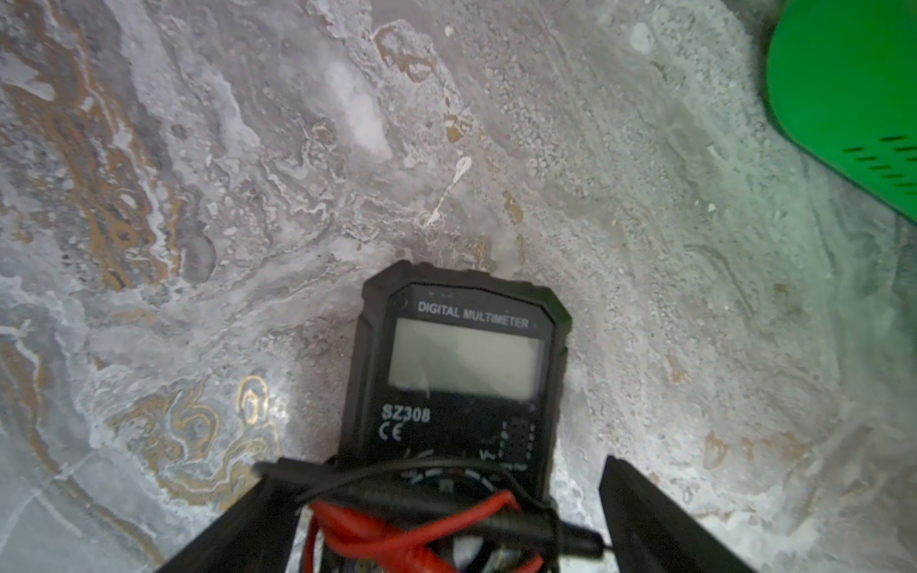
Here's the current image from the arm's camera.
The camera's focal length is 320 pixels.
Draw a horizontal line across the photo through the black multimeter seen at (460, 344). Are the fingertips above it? no
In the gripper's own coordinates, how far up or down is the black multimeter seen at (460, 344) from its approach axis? up by 4 cm
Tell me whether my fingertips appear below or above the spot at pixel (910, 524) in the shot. above
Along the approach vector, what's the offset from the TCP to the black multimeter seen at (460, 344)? about 1 cm
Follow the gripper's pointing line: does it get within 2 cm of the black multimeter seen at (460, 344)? no
